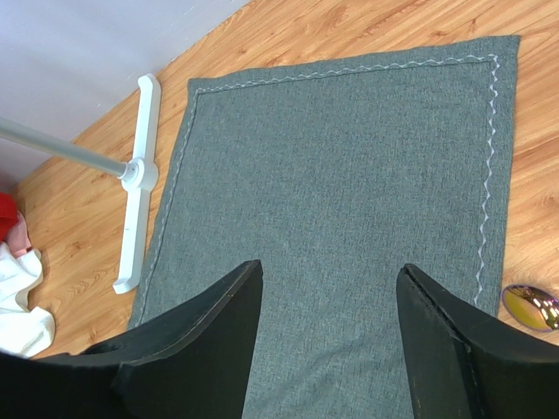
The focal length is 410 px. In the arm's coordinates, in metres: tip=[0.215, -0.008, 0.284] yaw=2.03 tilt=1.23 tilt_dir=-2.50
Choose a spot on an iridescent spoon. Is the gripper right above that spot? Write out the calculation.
Iridescent spoon: at (534, 309)
Where the gripper would land: (464, 318)
Offset right in the image ≈ 0.061 m
Offset up in the image ≈ 0.003 m
Image right, in the arm's axes = (cos(yaw), sin(yaw)) = (cos(2.03), sin(2.03)) = (-0.443, 0.896)
Image up, in the arm's axes = (-sin(yaw), cos(yaw)) = (-0.896, -0.443)
Move = offset right · image right + offset up · image up = 0.061 · (-0.443, 0.896) + 0.003 · (-0.896, -0.443) = (-0.030, 0.053) m
Goal = tip + move = (0.215, -0.008) + (-0.030, 0.053) = (0.185, 0.045) m
Distance to move = √((-0.030)² + 0.053²) = 0.061 m
Lined up (within 0.02 m)? 0.061 ≥ 0.02, so no
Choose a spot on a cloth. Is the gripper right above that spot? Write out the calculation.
Cloth: at (341, 171)
Where the gripper would land: (464, 318)
Offset right in the image ≈ -0.125 m
Offset up in the image ≈ 0.176 m
Image right, in the arm's axes = (cos(yaw), sin(yaw)) = (cos(2.03), sin(2.03)) = (-0.443, 0.896)
Image up, in the arm's axes = (-sin(yaw), cos(yaw)) = (-0.896, -0.443)
Move = offset right · image right + offset up · image up = -0.125 · (-0.443, 0.896) + 0.176 · (-0.896, -0.443) = (-0.102, -0.190) m
Goal = tip + move = (0.215, -0.008) + (-0.102, -0.190) = (0.113, -0.198) m
Distance to move = √((-0.102)² + (-0.190)²) = 0.216 m
Lined up (within 0.02 m)? 0.216 ≥ 0.02, so no
